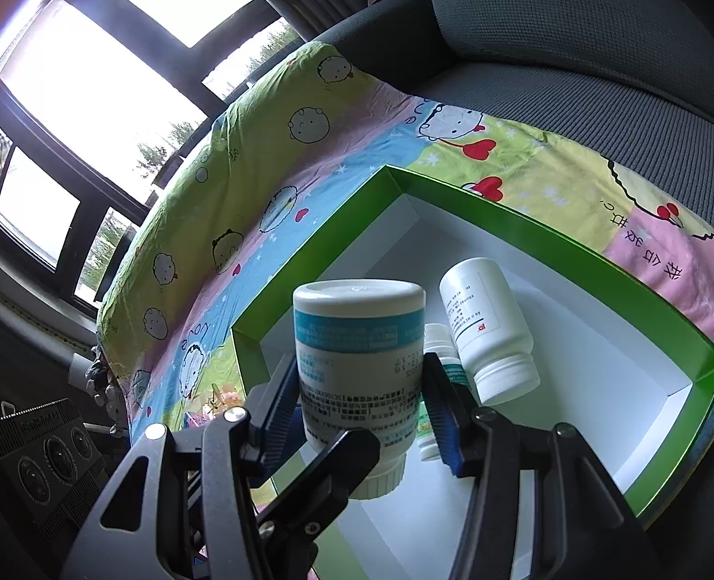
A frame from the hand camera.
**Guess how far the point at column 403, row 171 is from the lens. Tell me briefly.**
20.6 cm.

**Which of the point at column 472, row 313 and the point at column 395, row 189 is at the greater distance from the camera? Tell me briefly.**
The point at column 395, row 189.

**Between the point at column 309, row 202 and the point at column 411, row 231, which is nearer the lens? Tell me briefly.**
Looks like the point at column 411, row 231.

